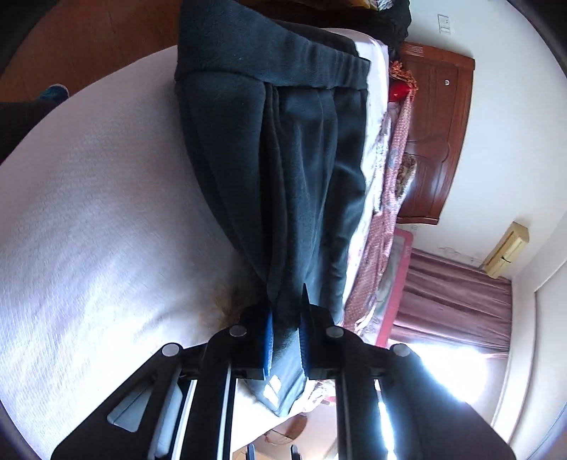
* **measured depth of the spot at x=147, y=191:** 0.08 m
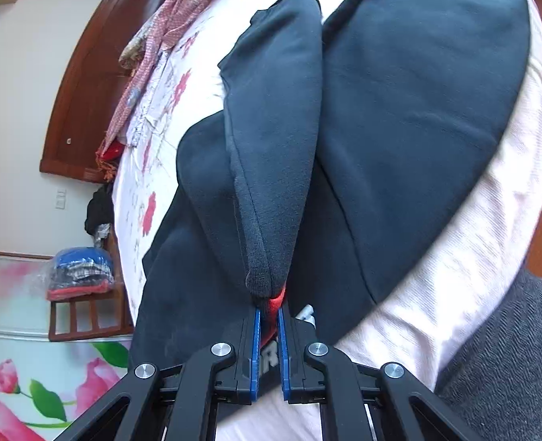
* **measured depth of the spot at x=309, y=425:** 0.15 m
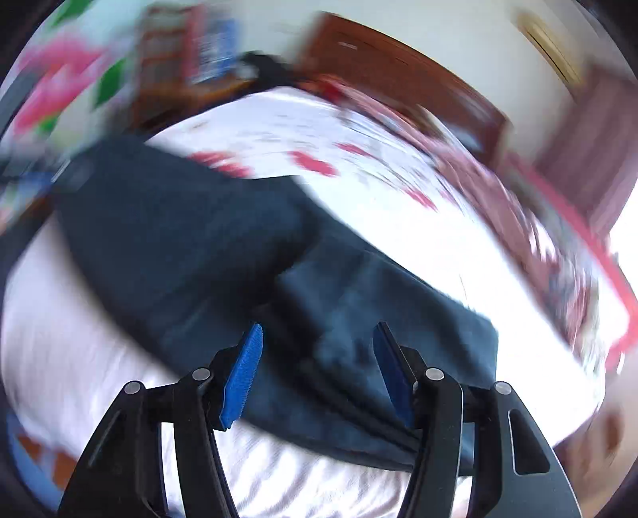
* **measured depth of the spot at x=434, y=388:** 0.06 m
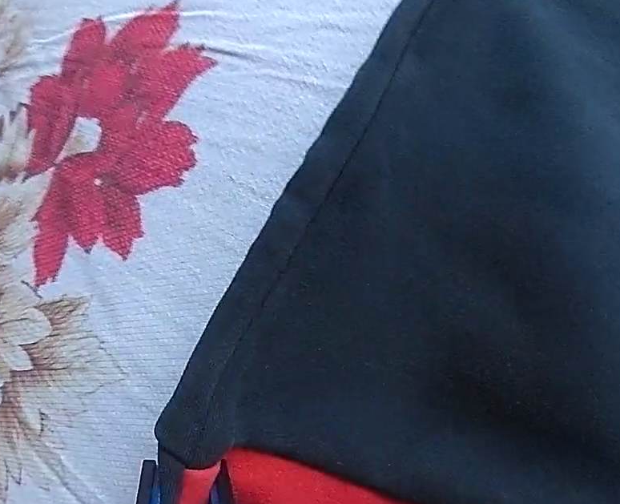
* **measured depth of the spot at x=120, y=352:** 0.16 m
